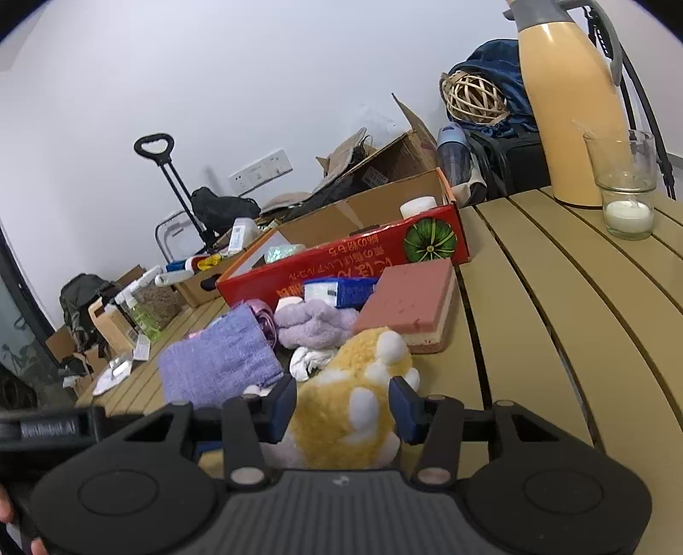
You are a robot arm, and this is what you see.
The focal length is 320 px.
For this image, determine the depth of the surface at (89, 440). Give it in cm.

roughly 9.8 centimeters

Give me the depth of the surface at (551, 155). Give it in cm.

roughly 32.1 centimeters

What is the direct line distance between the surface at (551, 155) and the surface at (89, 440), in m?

roughly 0.522 meters

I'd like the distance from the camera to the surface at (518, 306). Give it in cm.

roughly 23.4 centimeters

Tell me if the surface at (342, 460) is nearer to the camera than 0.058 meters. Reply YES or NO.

NO

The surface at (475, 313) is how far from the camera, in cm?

roughly 25.4 centimeters

